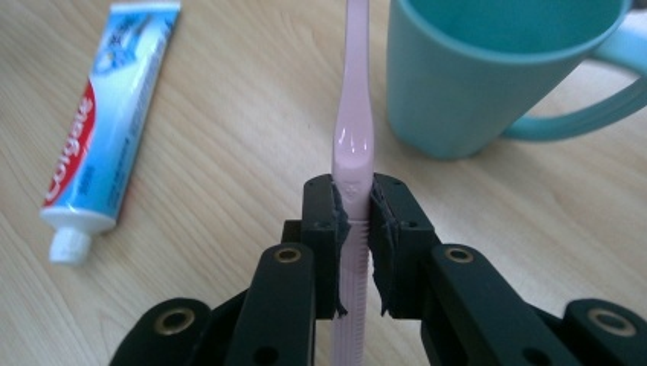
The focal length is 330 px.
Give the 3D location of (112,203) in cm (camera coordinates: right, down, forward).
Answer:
(-12.6, 1.3, 19.7)

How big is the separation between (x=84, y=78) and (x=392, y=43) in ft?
0.811

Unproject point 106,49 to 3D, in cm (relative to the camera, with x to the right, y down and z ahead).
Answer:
(-15.5, -9.5, 23.5)

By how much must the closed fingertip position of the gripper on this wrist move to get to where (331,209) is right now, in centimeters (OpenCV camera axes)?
(-0.7, 0.0, -3.1)

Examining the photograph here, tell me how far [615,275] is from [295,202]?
183 millimetres

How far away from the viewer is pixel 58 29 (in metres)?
0.280

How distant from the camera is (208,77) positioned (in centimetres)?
24.9

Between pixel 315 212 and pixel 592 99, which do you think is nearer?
pixel 315 212

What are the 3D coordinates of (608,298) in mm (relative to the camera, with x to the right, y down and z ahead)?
(152, 62, 175)

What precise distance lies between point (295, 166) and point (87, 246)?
13.0 centimetres

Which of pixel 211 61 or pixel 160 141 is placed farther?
pixel 211 61

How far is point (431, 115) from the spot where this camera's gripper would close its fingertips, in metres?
0.074

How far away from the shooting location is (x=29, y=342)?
0.191 metres

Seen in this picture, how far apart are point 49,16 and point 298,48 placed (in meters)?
0.226

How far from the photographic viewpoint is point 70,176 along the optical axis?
0.617 feet

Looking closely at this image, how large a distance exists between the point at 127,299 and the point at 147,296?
0.012 metres

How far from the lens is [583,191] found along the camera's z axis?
197mm

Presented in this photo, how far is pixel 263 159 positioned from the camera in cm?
22.1

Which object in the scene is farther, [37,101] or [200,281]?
[37,101]

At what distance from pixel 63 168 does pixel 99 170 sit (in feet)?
0.064

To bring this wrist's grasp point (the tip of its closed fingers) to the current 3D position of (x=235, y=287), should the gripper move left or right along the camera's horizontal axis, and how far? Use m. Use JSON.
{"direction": "left", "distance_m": 0.060}

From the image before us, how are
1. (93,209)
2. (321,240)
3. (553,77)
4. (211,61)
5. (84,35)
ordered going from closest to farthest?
(321,240) → (553,77) → (93,209) → (211,61) → (84,35)

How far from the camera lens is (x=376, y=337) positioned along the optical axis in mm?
178

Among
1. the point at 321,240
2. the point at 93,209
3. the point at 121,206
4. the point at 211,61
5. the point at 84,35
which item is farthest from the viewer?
the point at 84,35

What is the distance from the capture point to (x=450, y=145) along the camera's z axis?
0.603 feet

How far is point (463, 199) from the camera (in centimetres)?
20.1

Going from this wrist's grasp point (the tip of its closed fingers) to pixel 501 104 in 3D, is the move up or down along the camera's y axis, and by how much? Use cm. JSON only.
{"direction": "up", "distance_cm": 3.9}
